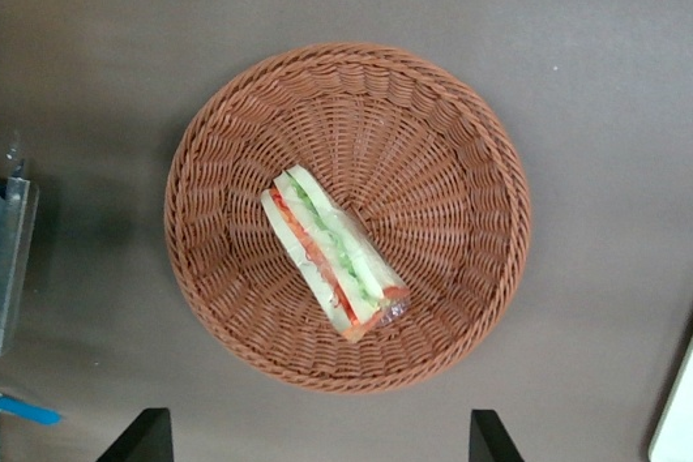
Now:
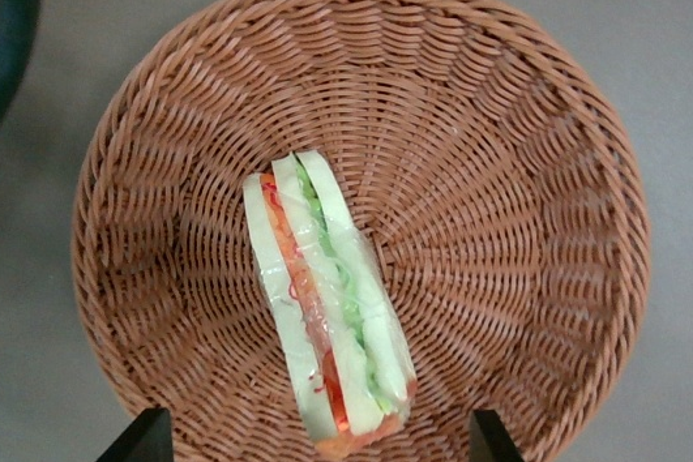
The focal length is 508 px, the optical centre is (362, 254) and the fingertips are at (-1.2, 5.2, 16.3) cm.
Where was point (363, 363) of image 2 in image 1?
[356, 285]
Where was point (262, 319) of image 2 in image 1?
[299, 278]
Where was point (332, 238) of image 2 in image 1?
[322, 218]
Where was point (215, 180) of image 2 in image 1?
[243, 200]
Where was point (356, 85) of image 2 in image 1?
[311, 113]
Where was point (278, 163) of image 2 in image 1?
[277, 180]
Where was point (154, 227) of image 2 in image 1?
[215, 241]
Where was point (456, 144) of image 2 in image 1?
[385, 131]
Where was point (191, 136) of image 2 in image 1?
[219, 178]
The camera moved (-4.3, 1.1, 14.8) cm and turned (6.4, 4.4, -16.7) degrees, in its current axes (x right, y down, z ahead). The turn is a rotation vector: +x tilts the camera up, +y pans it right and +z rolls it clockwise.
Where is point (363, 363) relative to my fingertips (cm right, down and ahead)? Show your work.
Match in image 1: (356, 285)
Lens distortion: small
With the camera's turn undone = (356, 285) rotated by (-6.4, -4.4, 16.7) degrees = (300, 333)
Parallax in x = 300 - 363 = -63 px
Pixels from centre = 300 - 362 = -62 px
Depth = (focal length * move right - pixels from centre * move ahead) / parallax = (508 * (-4.3) - (-62) * 14.8) / (-63) = (-2184.4 - (-917.6)) / (-63) = -1266.8 / (-63) = 20.1 cm
Right of the camera = (x - centre x) * depth / focal length = (363 - 362) * 20.1 / 508 = 0.0 cm
Down from the camera = (y - centre y) * depth / focal length = (363 - 254) * 20.1 / 508 = 4.3 cm
Offset = (right, down, depth) - fingertips = (0.0, 4.3, 20.1) - (-1.2, 5.2, 16.3) = (1.2, -0.9, 3.8) cm
Is that point where the fingertips would close? no
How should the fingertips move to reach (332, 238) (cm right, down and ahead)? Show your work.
Match in image 1: (322, 218)
Lens distortion: small
With the camera's turn undone = (322, 218) rotated by (-6.4, -4.4, 16.7) degrees = (287, 258)
Parallax in x = 287 - 332 = -45 px
Pixels from centre = 287 - 362 = -75 px
Depth = (focal length * move right - pixels from centre * move ahead) / parallax = (508 * (-4.3) - (-75) * 14.8) / (-45) = (-2184.4 - (-1110)) / (-45) = -1074.4 / (-45) = 23.9 cm
Right of the camera = (x - centre x) * depth / focal length = (332 - 362) * 23.9 / 508 = -1.4 cm
Down from the camera = (y - centre y) * depth / focal length = (238 - 254) * 23.9 / 508 = -0.8 cm
Offset = (right, down, depth) - fingertips = (-1.4, -0.8, 23.9) - (-1.2, 5.2, 16.3) = (-0.2, -6.0, 7.6) cm
Is that point where the fingertips would close? no
